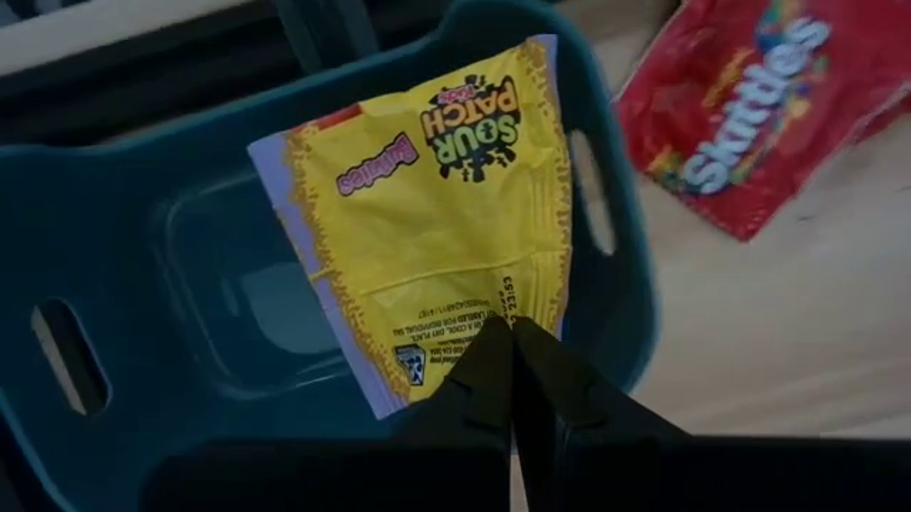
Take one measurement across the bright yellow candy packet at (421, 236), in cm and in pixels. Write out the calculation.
True span: about 6.9 cm
Edges: (312, 282), (569, 174)
Span in the image = sqrt((569 - 312)^2 + (282 - 174)^2) = 279 px
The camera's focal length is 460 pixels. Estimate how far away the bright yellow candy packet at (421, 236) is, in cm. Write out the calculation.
Distance from the camera = focal length * true span / span in the image = 460 * 6.9 / 279 = 11.4 cm
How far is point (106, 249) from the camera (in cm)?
14.2
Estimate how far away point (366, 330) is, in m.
0.118
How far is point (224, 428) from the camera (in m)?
0.166
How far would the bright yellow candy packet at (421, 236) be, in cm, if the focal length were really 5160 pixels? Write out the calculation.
Distance from the camera = focal length * true span / span in the image = 5160 * 6.9 / 279 = 127.6 cm
